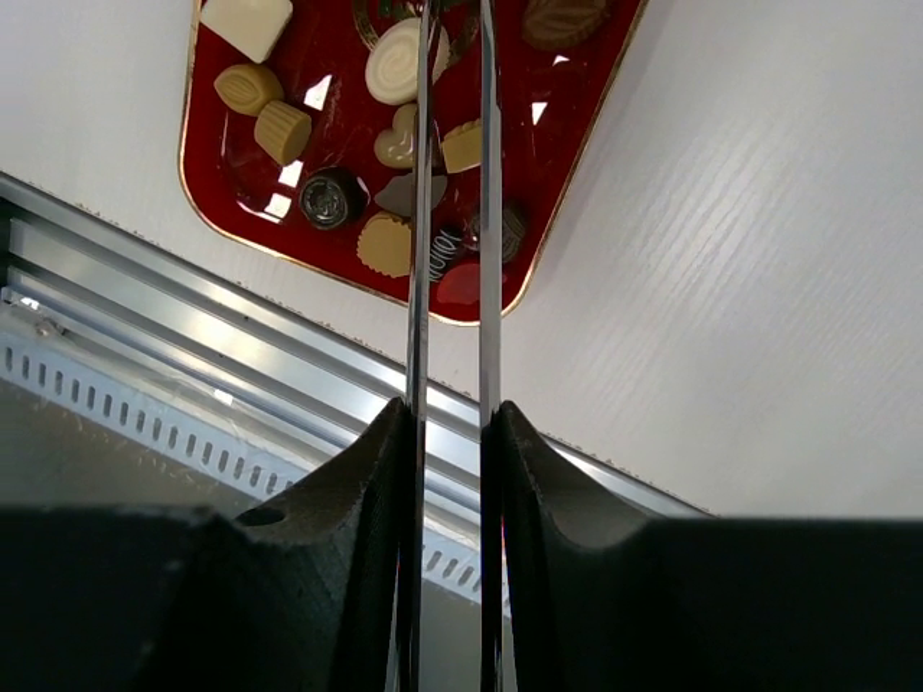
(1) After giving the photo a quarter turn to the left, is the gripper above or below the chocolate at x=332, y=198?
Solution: above
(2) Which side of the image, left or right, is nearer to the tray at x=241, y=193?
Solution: left
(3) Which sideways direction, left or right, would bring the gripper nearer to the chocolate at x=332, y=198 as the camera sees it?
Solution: left
